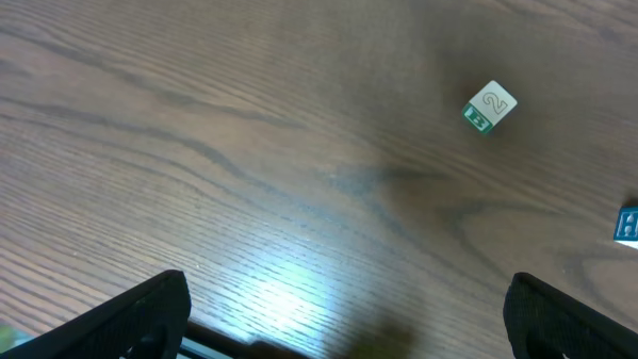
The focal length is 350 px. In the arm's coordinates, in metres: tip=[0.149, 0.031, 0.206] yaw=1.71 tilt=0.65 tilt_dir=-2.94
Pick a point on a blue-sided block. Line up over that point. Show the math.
Blue-sided block: at (633, 214)
Spot straight below the gripper: (351, 252)
Offset right in the picture ≈ 0.236 m
Offset up in the picture ≈ 0.034 m
Picture right, in the arm's axes = (cos(yaw), sin(yaw)) = (cos(1.71), sin(1.71)) = (-0.139, 0.990)
Picture up, in the arm's axes = (-sin(yaw), cos(yaw)) = (-0.990, -0.139)
Move = offset right * picture right + offset up * picture up = 0.236 * (-0.139, 0.990) + 0.034 * (-0.990, -0.139) = (-0.066, 0.229) m
Target = tip + move = (0.149, 0.031) + (-0.066, 0.229) = (0.083, 0.260) m
Length of the move = sqrt((-0.066)^2 + 0.229^2) = 0.238 m
Lined up already (within 0.02 m)? 0.238 >= 0.02, so no
